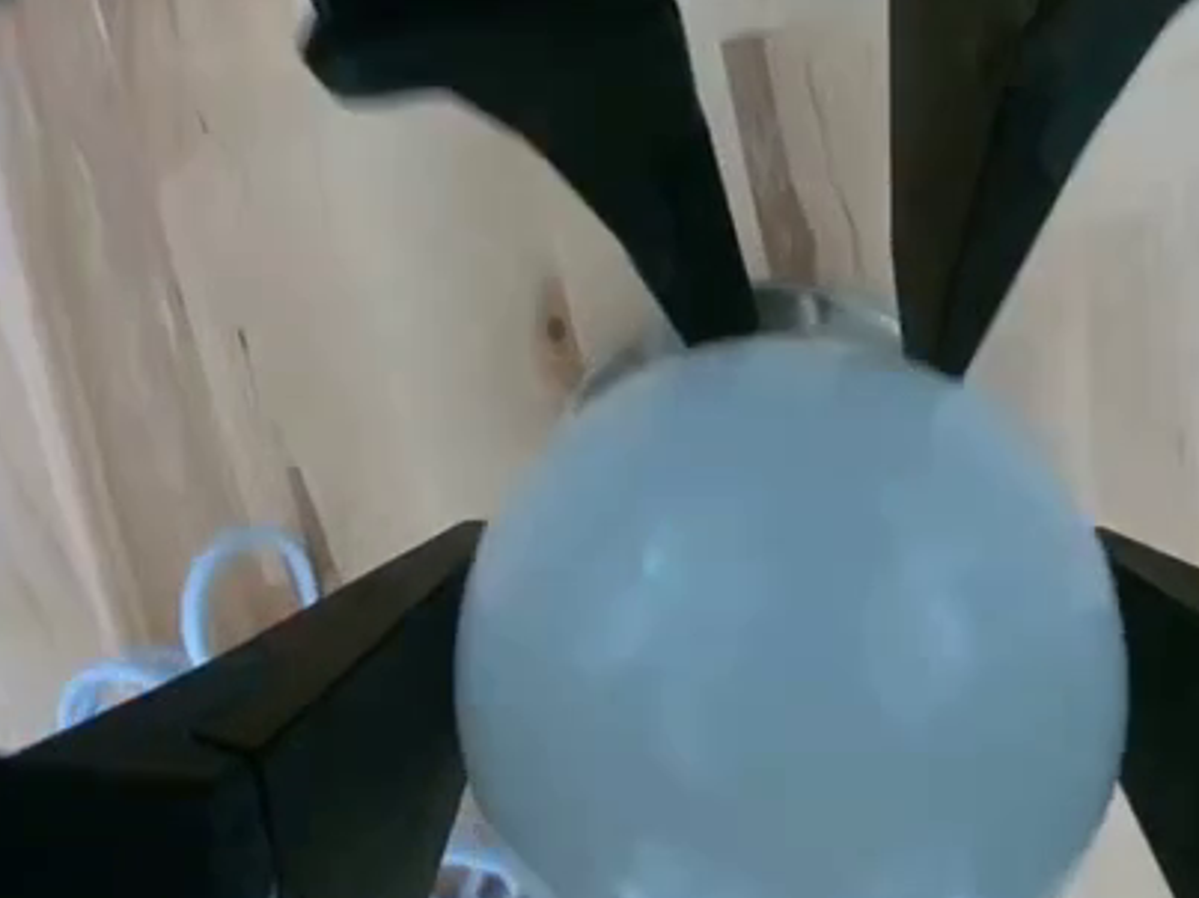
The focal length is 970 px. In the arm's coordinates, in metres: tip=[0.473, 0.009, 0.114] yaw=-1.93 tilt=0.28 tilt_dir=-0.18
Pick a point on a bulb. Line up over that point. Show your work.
Bulb: at (792, 655)
Spot straight below the gripper: (794, 554)
Error right in the picture: about -0.003 m
Error up in the picture: about 0.001 m
Picture right, in the arm's axes = (cos(yaw), sin(yaw)) = (cos(-1.93), sin(-1.93)) = (-0.352, -0.936)
Picture up, in the arm's axes = (-sin(yaw), cos(yaw)) = (0.936, -0.352)
Move = error right * picture right + error up * picture up = -0.003 * (-0.352, -0.936) + 0.001 * (0.936, -0.352) = (0.002, 0.002) m
Goal = tip + move = (0.473, 0.009) + (0.002, 0.002) = (0.475, 0.011) m
Distance to move = sqrt(0.002^2 + 0.002^2) = 0.003 m
Lined up to begin with (within 0.02 m)? 0.003 < 0.02, so yes
